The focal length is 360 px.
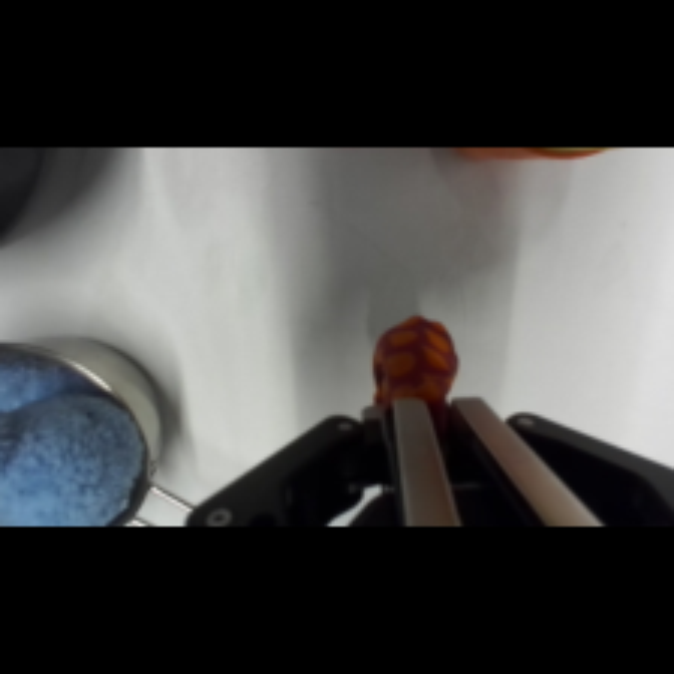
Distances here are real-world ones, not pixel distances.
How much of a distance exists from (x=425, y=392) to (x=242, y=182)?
6.18 inches

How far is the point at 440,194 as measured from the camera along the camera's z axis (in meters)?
0.21

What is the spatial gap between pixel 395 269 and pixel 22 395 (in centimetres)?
21.3

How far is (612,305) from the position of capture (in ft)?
0.75

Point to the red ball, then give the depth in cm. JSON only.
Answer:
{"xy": [413, 359], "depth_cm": 13.6}

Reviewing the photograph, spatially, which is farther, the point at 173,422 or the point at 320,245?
the point at 173,422

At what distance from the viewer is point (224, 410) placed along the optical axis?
246 mm

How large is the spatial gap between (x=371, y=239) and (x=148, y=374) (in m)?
0.17

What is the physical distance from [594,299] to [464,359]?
8.7 cm

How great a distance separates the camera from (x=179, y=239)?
212 millimetres

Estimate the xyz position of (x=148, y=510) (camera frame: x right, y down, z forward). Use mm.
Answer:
(-139, 124, 268)

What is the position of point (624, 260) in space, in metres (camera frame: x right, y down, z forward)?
(0.174, -0.050, 0.221)

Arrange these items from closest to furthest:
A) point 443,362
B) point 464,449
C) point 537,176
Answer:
point 464,449 < point 443,362 < point 537,176

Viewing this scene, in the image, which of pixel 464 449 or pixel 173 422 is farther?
pixel 173 422

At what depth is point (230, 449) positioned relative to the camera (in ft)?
0.84

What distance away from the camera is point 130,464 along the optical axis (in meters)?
0.18

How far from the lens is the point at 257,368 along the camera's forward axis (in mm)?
237

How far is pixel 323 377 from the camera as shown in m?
0.24
